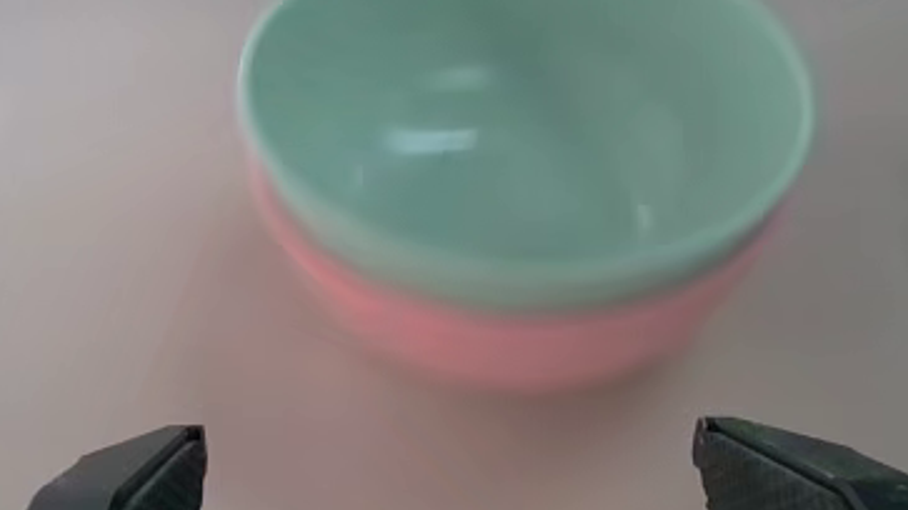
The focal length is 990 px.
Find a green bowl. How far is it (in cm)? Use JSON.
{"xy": [526, 113], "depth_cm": 30.0}
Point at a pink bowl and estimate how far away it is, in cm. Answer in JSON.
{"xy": [514, 331], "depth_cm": 21.1}
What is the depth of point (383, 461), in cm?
25.4
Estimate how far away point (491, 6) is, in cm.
28.8
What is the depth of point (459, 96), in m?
0.304
